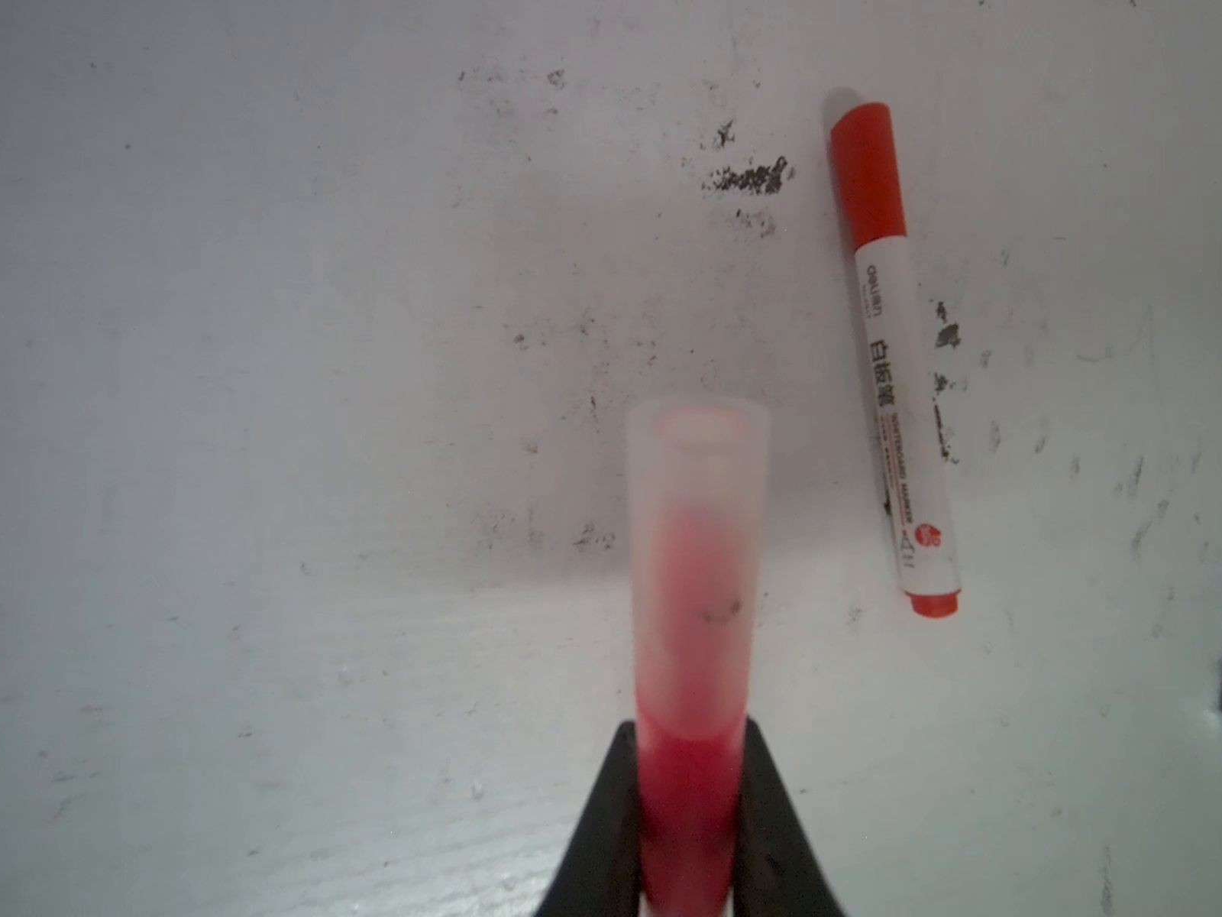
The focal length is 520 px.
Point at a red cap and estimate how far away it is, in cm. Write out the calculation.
Location: (865, 163)
Opposite edges: (857, 107), (875, 239)
Apparent size = √((875 − 857)² + (239 − 107)²) = 133 px
Physical size ≈ 3.8 cm
Distance = focal length × physical size / apparent size = 520 × 3.8 / 133 = 14.9 cm
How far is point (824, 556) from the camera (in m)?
0.16
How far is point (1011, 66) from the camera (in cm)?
18.0
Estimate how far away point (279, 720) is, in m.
0.13
